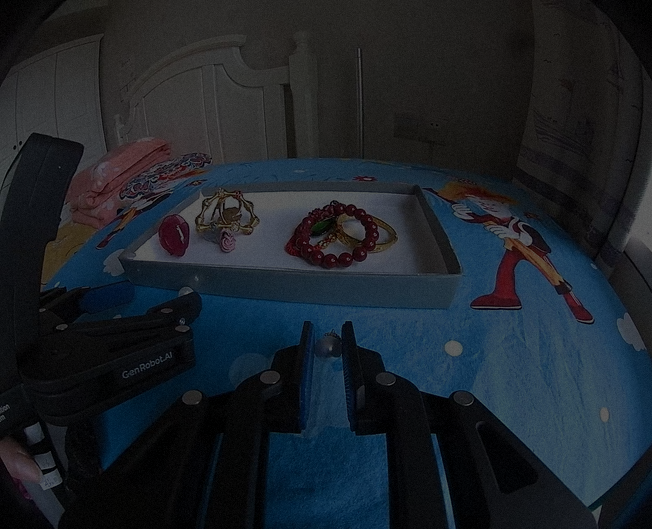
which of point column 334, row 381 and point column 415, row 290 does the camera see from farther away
Point column 415, row 290.
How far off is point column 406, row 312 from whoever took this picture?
0.169 m.
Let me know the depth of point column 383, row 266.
0.207 m.
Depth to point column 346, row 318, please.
0.168 m.
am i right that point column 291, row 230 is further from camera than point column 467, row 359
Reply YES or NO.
YES.
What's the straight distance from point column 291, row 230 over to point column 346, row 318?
0.126 m.
